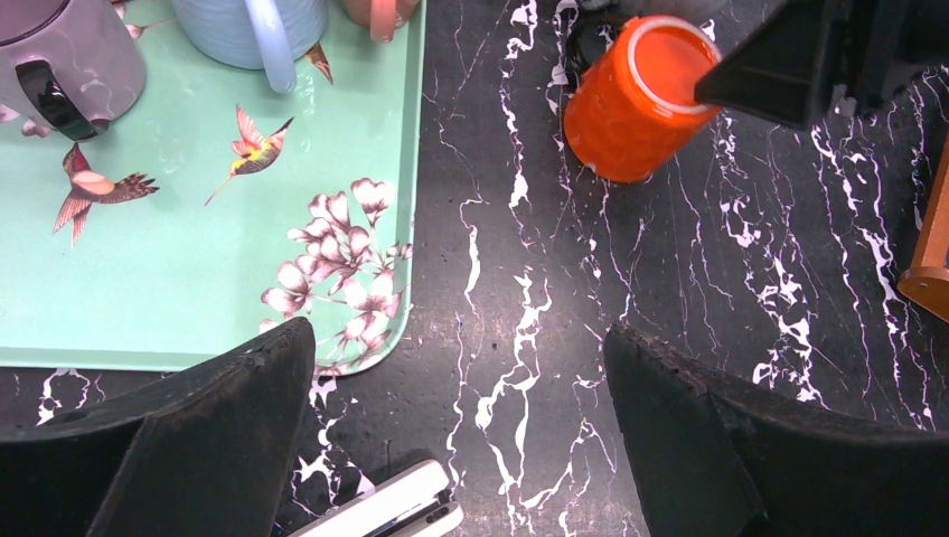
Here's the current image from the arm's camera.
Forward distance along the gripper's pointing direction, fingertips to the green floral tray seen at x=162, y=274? about 10.9 cm
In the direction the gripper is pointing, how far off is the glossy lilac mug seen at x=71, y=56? about 16.7 cm
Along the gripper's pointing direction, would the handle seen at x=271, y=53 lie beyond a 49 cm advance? no
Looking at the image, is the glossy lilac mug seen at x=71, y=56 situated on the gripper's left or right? left
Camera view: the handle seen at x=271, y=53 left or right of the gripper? left
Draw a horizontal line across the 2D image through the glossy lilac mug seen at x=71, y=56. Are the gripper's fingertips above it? no
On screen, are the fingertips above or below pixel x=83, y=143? below
